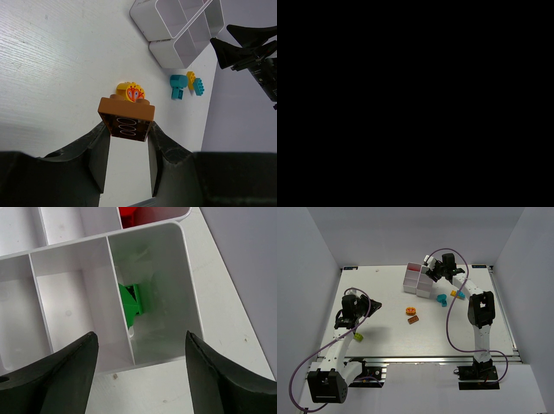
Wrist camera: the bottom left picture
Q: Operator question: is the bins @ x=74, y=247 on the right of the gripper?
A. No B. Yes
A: A.
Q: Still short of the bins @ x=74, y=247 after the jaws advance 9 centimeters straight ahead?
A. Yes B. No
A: B.
